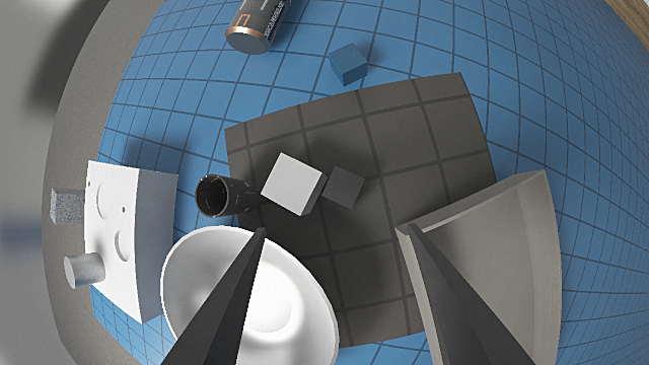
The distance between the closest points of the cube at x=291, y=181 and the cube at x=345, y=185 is 0.5 centimeters.
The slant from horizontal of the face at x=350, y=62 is 1°.
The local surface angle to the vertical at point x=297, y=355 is 42°.
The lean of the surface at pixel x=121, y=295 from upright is 90°.
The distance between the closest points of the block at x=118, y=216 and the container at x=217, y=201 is 8.0 centimeters.
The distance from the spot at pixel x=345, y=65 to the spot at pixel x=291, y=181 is 11.4 centimeters.
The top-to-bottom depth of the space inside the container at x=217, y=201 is 5.4 centimeters.
